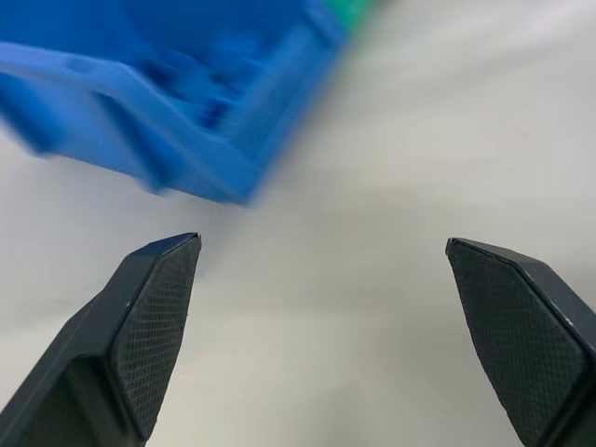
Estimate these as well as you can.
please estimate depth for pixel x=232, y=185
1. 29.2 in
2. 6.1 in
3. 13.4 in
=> 2.
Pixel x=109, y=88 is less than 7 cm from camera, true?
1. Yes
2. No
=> 2.
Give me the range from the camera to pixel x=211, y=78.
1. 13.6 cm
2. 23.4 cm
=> 2.
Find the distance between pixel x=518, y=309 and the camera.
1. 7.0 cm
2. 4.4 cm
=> 1.
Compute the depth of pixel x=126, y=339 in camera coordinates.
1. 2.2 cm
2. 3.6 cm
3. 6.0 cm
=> 3.
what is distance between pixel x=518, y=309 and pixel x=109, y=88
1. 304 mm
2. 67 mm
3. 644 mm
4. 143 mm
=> 4.
